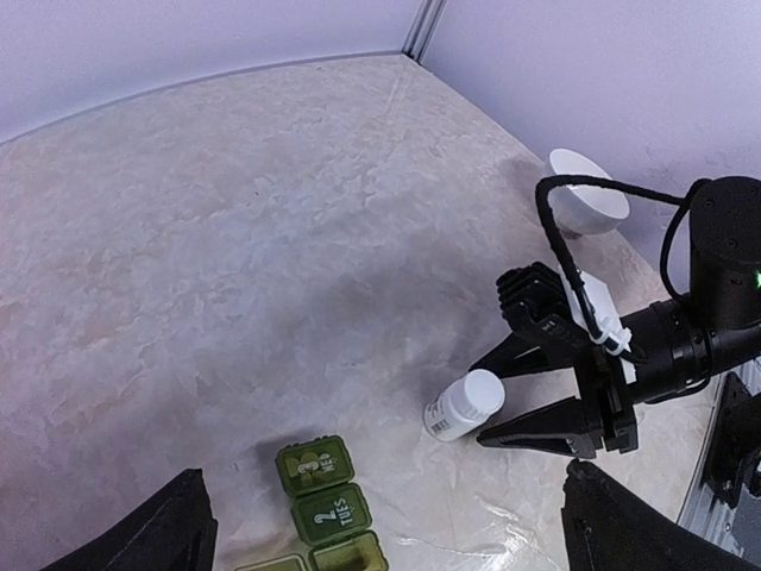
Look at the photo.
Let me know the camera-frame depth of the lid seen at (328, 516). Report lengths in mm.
Looks like 204mm.
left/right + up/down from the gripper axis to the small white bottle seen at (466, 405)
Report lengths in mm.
Move the gripper 50mm to the right and 81mm down.
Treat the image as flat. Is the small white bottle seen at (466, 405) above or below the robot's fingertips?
In the image, the small white bottle seen at (466, 405) is above the robot's fingertips.
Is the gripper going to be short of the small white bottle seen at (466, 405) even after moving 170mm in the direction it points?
No.
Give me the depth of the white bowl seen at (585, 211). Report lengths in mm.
Close to 412mm.
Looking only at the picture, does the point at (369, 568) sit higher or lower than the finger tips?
In the picture, the point at (369, 568) appears lower than the finger tips.
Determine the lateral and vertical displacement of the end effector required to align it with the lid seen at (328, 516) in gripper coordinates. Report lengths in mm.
To line the gripper up with the lid seen at (328, 516) in its own frame, it should move 30mm to the left and 115mm down.
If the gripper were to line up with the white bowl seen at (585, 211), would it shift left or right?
That's right.
